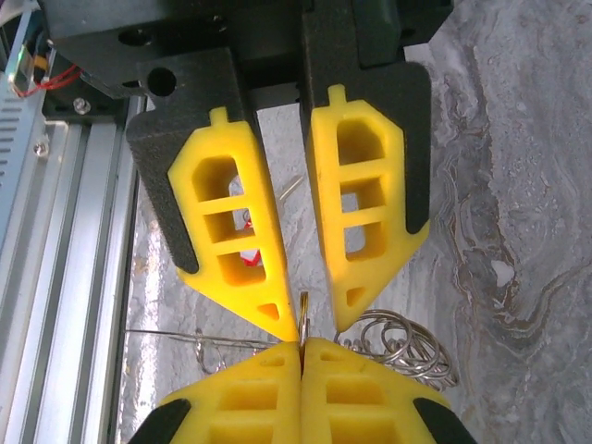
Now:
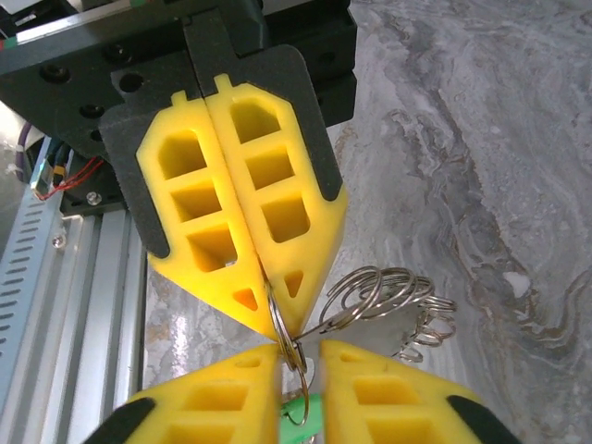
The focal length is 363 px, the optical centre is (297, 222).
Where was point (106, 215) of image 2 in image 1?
[95, 126]
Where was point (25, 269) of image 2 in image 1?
[3, 174]
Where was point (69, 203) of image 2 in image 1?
[53, 107]
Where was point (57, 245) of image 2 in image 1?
[39, 153]
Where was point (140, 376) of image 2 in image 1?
[124, 304]
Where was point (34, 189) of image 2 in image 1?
[12, 82]
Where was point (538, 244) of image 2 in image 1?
[531, 238]
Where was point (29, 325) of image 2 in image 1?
[8, 236]
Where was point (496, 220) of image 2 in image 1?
[498, 206]
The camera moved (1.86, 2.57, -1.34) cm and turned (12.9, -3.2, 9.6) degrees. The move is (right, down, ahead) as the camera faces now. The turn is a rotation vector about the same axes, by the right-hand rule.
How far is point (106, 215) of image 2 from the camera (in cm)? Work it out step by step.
In image 1: (95, 126)
Lens distortion: small
With the camera's turn undone = (95, 126) rotated by (-12.9, 3.2, -9.6) degrees = (119, 242)
Disparity in y = 242 − 215 = 27 px
Pixels from centre = 242 − 222 = 20 px
Depth = (focal length × move down − pixels from centre × move ahead) ÷ disparity = (363 × 2.57 − 20 × (-1.34)) ÷ 27 = (932.91 − (-26.8)) ÷ 27 = 959.71 ÷ 27 = 35.5 cm
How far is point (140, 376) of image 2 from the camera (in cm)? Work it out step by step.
In image 1: (124, 304)
Lens distortion: small
With the camera's turn undone = (124, 304) rotated by (-12.9, 3.2, -9.6) degrees = (158, 421)
Disparity in y = 421 − 376 = 45 px
Pixels from centre = 421 − 222 = 199 px
Depth = (focal length × move down − pixels from centre × move ahead) ÷ disparity = (363 × 2.57 − 199 × (-1.34)) ÷ 45 = (932.91 − (-266.66)) ÷ 45 = 1199.57 ÷ 45 = 26.7 cm
